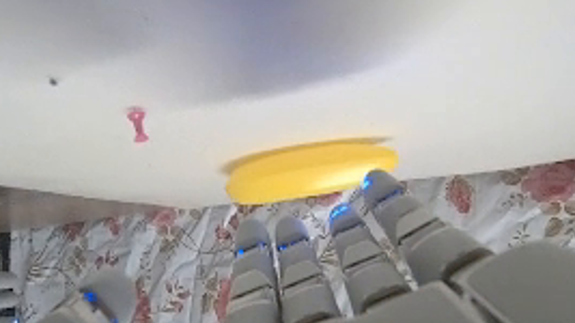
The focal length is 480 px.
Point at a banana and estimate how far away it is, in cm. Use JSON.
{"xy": [309, 169], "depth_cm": 35.9}
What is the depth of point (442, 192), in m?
0.638
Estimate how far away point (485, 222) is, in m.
0.612
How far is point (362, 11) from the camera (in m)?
0.168
